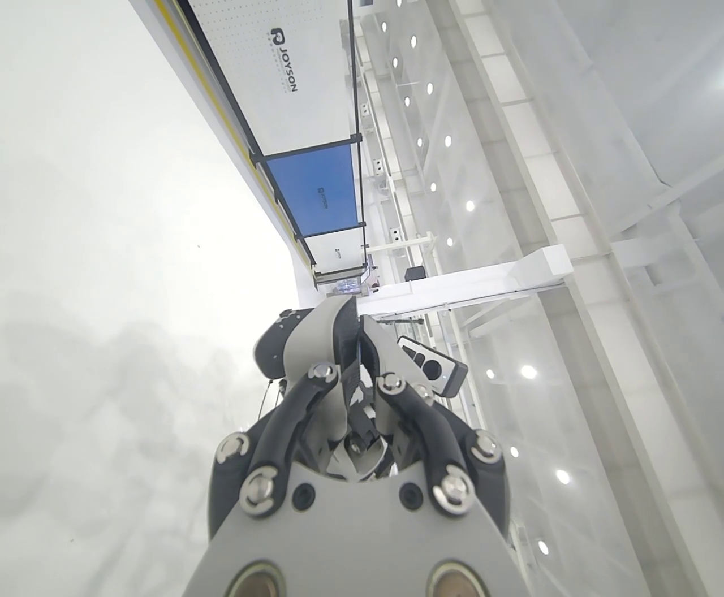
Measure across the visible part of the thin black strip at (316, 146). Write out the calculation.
Real size: about 81.2 cm
Endpoints: (252, 161), (361, 137)
Size in pixels = sqrt((361 - 252)^2 + (161 - 137)^2) = 112 px
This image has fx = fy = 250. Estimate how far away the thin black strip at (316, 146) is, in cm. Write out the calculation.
Distance = focal length * real size / size in pixels = 250 * 81.2 / 112 = 181.2 cm
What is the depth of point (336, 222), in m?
2.566
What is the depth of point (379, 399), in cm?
8.6
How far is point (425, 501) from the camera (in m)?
0.058
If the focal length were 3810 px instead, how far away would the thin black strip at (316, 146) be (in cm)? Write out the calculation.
Distance = focal length * real size / size in pixels = 3810 * 81.2 / 112 = 2762.2 cm
